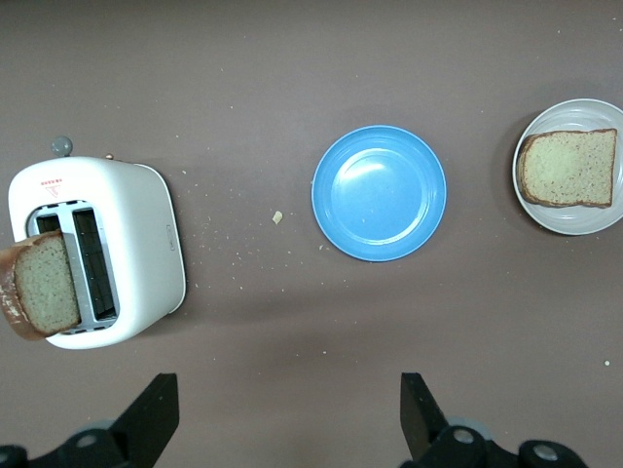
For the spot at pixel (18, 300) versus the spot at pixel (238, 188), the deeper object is the spot at pixel (238, 188).
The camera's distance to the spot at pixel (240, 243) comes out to 59 centimeters.
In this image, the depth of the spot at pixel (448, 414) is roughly 61 centimeters.
